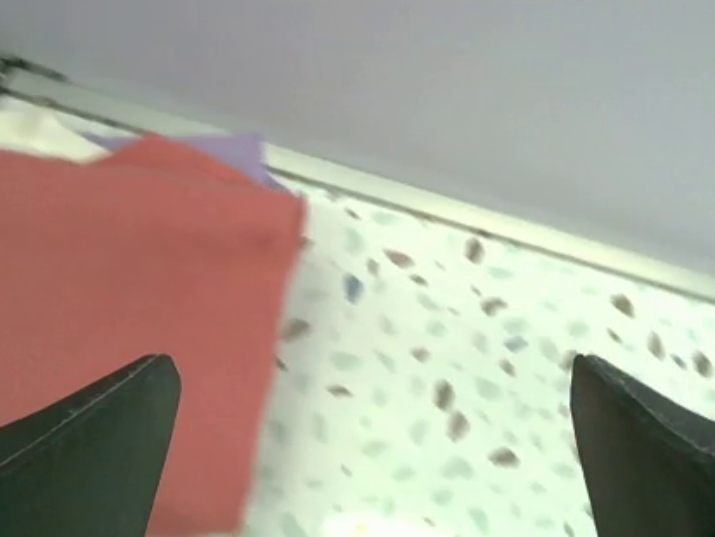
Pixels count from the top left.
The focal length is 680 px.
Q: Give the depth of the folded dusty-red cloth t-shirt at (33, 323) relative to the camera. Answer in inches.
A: 14.9
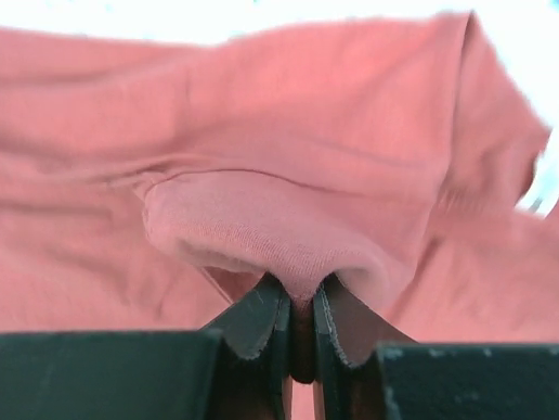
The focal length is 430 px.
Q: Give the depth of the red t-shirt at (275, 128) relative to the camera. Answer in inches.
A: 7.5
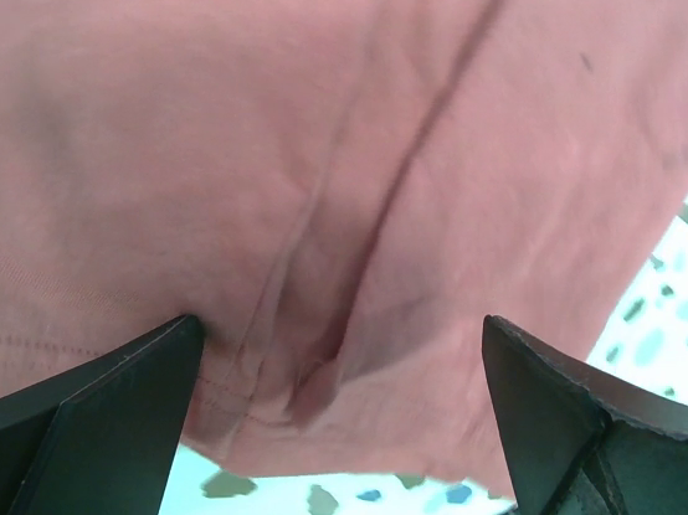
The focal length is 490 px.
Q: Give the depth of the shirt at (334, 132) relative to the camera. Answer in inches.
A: 5.6
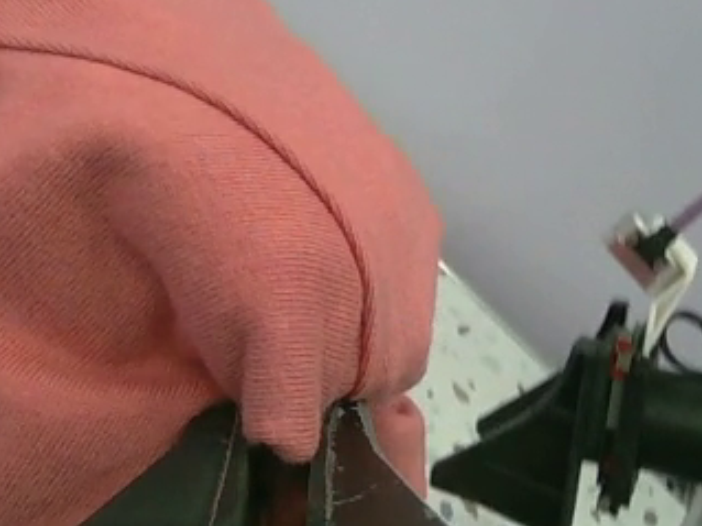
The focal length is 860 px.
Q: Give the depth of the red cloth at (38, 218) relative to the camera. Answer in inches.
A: 4.2
